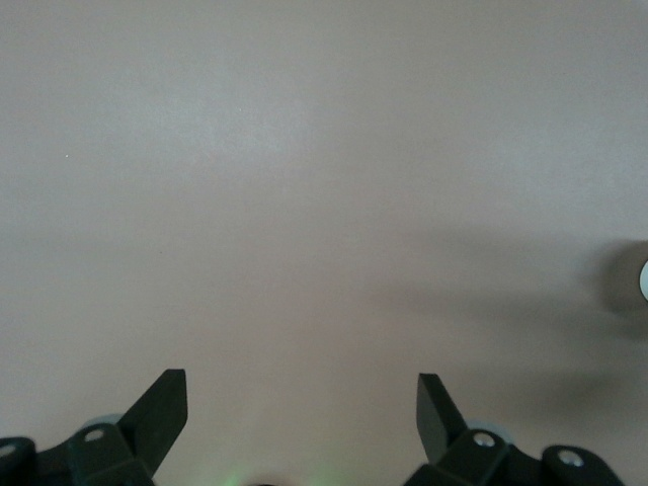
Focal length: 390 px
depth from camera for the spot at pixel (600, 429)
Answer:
Its depth is about 63.3 centimetres.
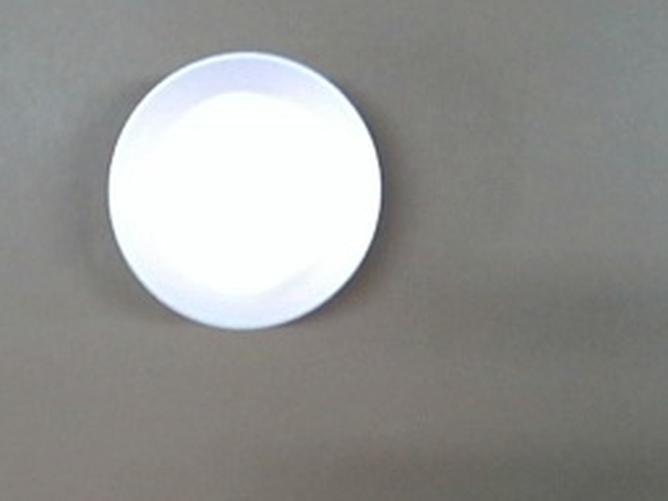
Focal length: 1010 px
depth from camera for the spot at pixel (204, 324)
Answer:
Its depth is about 46.5 centimetres.
